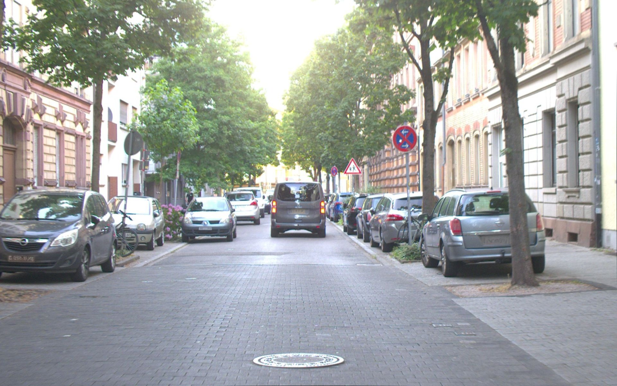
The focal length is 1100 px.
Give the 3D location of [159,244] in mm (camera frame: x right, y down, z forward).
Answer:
(-3956, 1479, 29737)

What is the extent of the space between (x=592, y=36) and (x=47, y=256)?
44.4ft

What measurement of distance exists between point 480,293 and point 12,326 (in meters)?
6.78

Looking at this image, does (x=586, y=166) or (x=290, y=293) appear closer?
(x=290, y=293)

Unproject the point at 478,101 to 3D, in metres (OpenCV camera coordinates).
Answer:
(6.54, -3.31, 41.83)

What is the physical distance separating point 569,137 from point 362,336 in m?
17.1

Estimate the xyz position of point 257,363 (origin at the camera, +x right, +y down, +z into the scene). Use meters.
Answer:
(-0.41, 1.47, 9.32)

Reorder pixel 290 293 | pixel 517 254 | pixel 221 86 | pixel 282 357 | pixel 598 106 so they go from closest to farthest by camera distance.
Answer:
pixel 282 357 < pixel 290 293 < pixel 517 254 < pixel 598 106 < pixel 221 86

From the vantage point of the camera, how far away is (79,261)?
18284 mm

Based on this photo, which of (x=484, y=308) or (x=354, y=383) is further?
(x=484, y=308)

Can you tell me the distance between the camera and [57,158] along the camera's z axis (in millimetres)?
36877

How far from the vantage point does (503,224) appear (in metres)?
17.8

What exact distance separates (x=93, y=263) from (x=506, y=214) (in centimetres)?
698

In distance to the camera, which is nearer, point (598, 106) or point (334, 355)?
point (334, 355)

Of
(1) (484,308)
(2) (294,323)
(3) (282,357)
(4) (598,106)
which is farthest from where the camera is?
(4) (598,106)

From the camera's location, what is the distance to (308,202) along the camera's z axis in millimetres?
36167

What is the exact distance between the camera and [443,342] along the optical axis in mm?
10821

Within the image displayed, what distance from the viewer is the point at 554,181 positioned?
97.1 feet

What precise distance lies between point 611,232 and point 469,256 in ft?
24.3

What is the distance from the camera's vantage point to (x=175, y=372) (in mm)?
8833

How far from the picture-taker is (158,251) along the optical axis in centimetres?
2883

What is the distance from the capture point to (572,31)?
26665 millimetres

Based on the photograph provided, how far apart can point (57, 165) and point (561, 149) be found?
16.9 m
